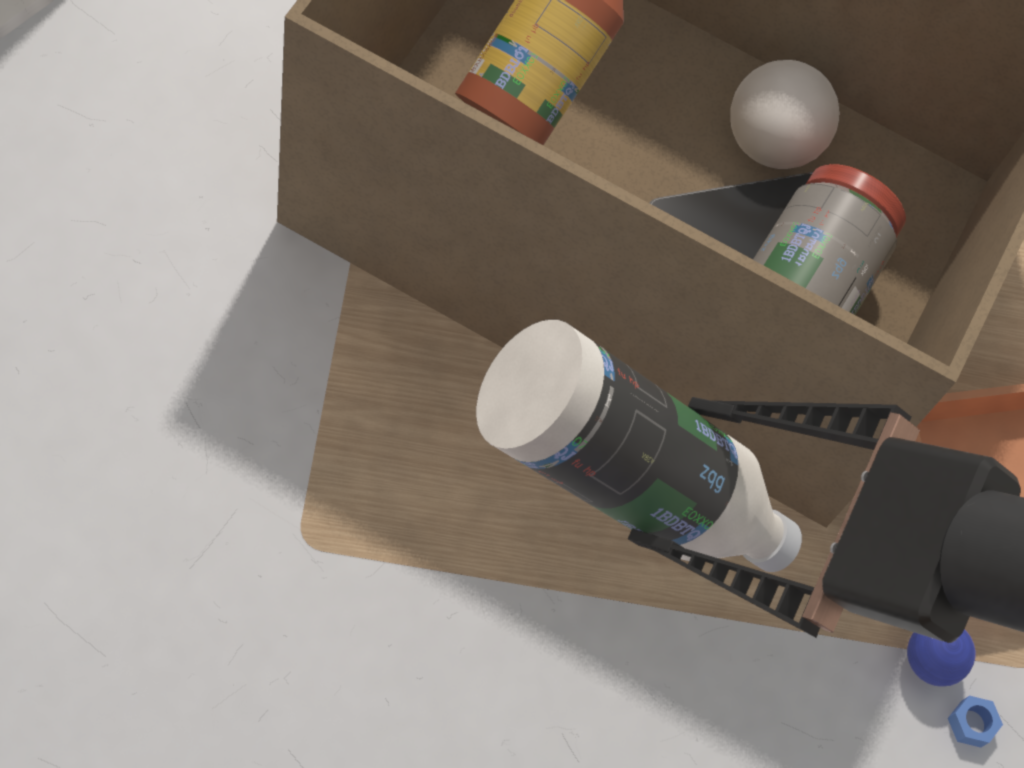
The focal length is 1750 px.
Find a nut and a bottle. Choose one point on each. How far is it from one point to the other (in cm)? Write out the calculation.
Nut: at (986, 715), depth ≈ 104.9 cm
Bottle: at (629, 447), depth ≈ 80.4 cm
Gap across the image ≈ 28.6 cm
Depth gap = 104.9 - 80.4 = 24.5 cm
Total distance = √(gap across the image² + depth gap²) = √(28.6² + 24.5²) = 37.7 cm
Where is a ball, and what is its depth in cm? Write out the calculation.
Pixel: (941, 659)
Edges: (908, 660), (975, 657)
Apparent size = √((975 - 908)² + (660 - 657)²) = 67 px
Physical size ≈ 3.9 cm
Distance = focal length × physical size / apparent size = 1750 × 3.9 / 67 = 101.9 cm
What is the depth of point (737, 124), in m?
1.159
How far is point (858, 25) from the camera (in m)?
1.155
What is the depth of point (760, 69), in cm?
115.8
